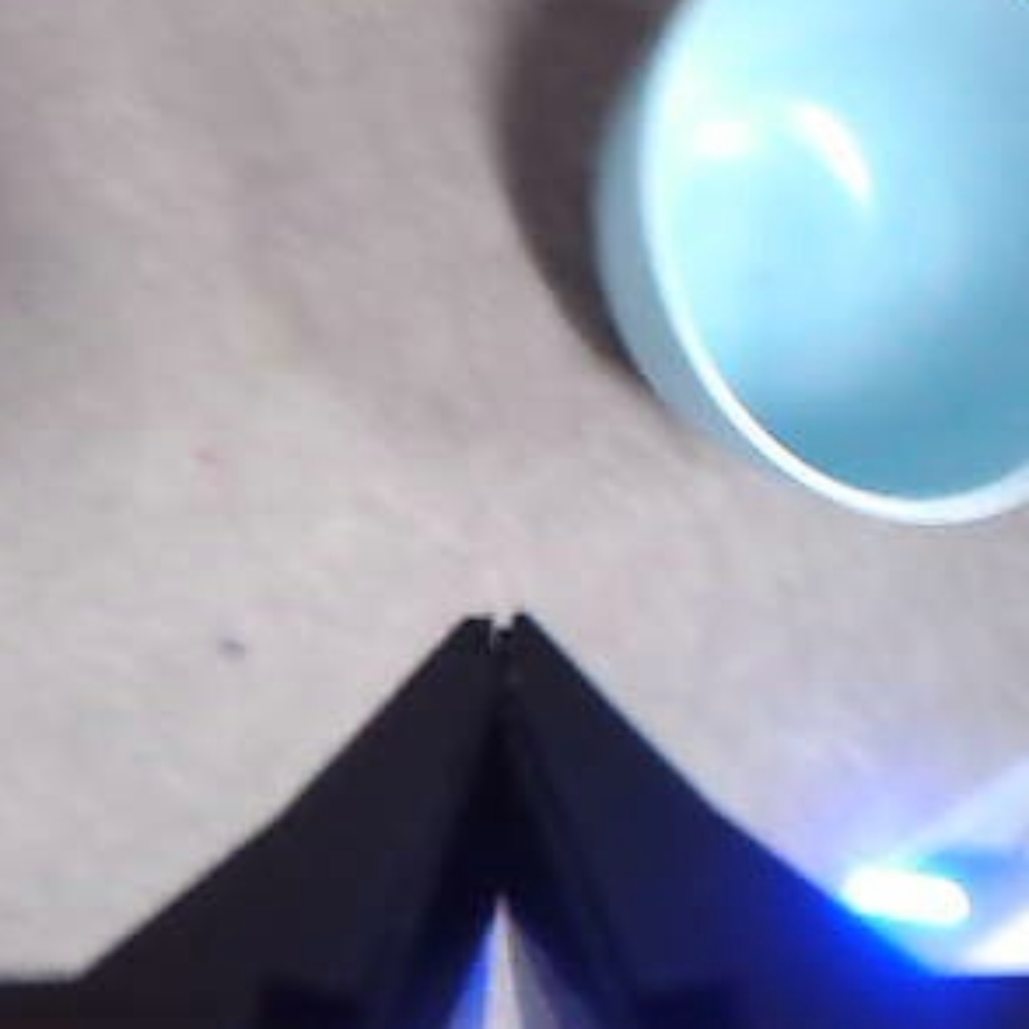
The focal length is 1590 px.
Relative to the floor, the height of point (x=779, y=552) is 0.000 m.
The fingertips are 0.181 m off the floor.
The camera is 0.296 m above the floor.
